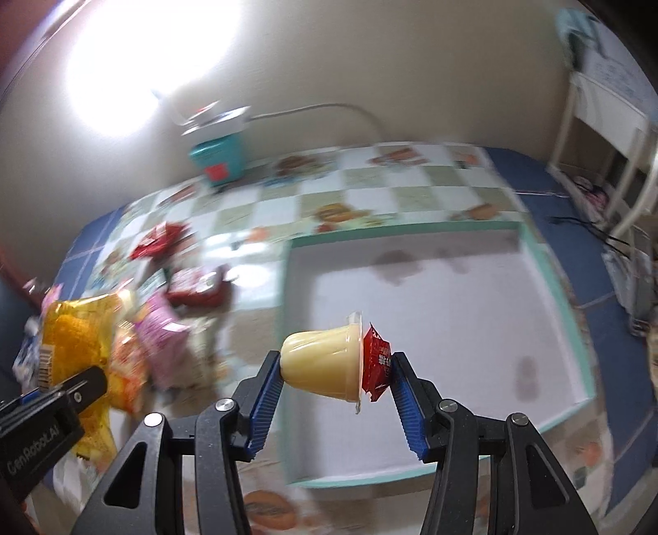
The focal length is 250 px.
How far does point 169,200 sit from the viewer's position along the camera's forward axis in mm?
414

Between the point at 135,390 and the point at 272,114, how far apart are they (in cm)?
42.6

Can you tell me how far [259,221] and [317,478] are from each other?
308 mm

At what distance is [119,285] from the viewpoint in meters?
0.247

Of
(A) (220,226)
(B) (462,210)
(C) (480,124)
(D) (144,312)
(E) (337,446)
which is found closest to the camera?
(E) (337,446)

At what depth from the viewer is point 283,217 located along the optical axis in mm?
325

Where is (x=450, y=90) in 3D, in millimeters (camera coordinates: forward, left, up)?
(324, -219, 373)

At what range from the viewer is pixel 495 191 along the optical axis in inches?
12.67

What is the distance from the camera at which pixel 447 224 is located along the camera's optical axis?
254mm

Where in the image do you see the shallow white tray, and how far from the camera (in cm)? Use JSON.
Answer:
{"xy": [466, 315], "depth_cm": 22.1}

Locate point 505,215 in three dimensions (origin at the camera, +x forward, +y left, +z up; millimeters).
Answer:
(290, -246, 106)

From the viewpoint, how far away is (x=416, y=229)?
0.259 metres

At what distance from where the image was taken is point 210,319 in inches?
9.83

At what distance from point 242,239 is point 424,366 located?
26.1 cm

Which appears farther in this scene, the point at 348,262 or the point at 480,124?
the point at 480,124

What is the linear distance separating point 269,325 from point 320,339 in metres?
0.149

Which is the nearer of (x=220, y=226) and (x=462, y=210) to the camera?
(x=462, y=210)

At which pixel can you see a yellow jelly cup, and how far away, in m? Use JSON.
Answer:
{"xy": [325, 362], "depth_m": 0.098}

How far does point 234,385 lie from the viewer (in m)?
0.210

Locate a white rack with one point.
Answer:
(609, 136)
